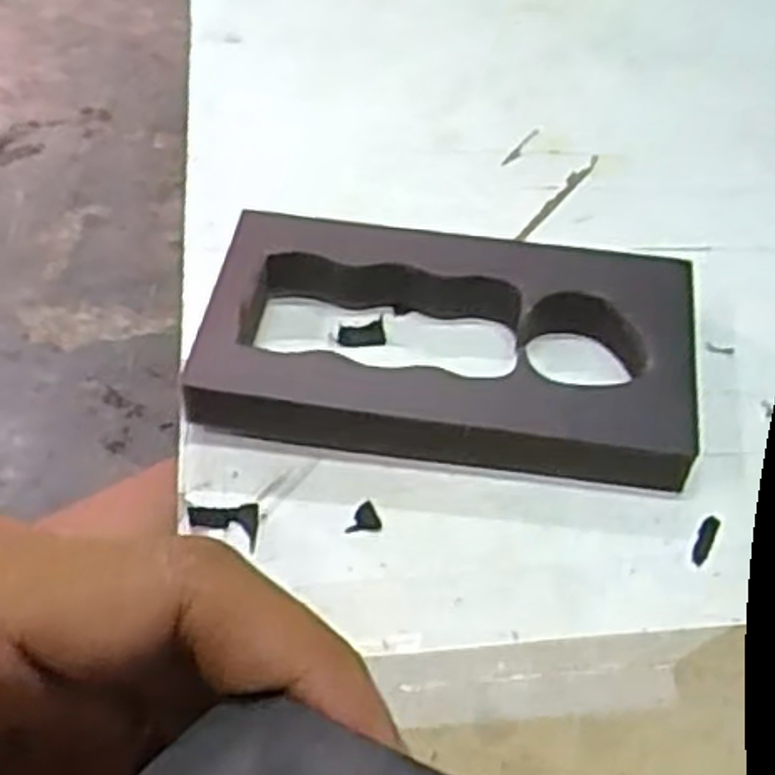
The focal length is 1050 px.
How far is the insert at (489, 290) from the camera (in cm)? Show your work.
Endpoints: (202, 322), (696, 379)
Real size ≈ 15.0 cm
Size in pixels = √((696 − 202)² + (379 − 322)²) = 497 px
Depth = focal length × real size / size in pixels = 1050 × 15.0 / 497 = 31.7 cm
